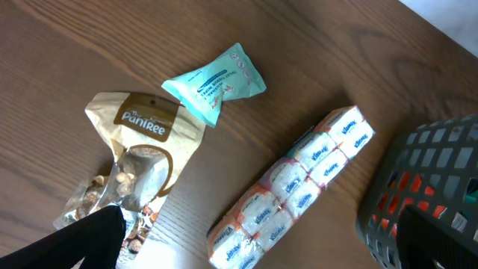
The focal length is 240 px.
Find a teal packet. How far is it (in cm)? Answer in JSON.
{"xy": [226, 81], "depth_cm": 32.6}
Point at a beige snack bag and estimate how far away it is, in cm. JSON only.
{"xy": [150, 131], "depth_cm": 31.0}
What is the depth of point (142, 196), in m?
0.329
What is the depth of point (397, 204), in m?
0.316
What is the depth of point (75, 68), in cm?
33.8
